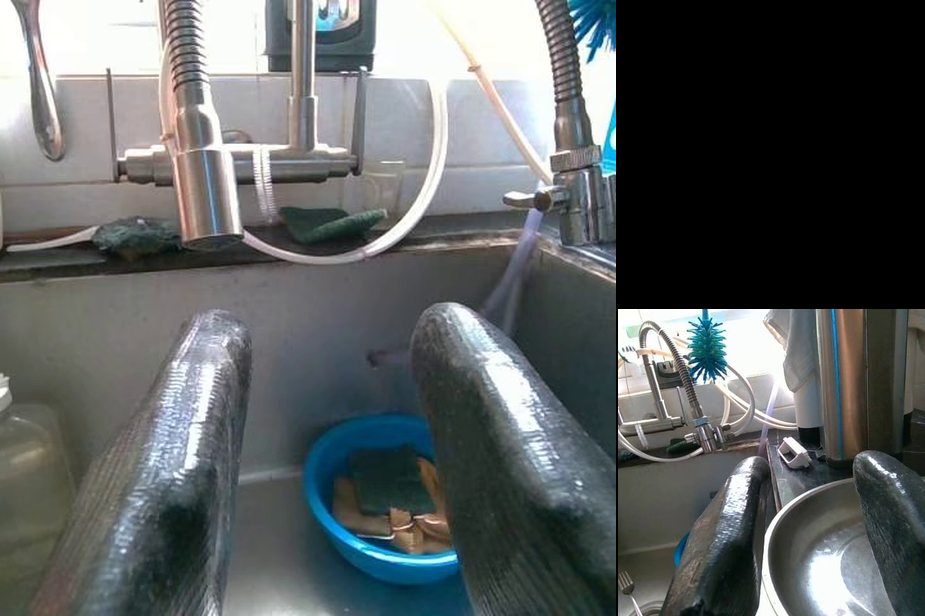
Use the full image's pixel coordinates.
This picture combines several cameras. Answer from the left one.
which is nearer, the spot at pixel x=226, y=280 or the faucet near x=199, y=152 faucet near x=199, y=152
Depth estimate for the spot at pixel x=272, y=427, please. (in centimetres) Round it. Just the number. 46
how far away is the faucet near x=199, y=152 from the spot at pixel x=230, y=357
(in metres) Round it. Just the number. 0.12
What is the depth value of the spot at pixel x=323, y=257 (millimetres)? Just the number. 390
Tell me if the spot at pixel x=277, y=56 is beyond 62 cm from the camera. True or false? false
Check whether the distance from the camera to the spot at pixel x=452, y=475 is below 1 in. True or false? false
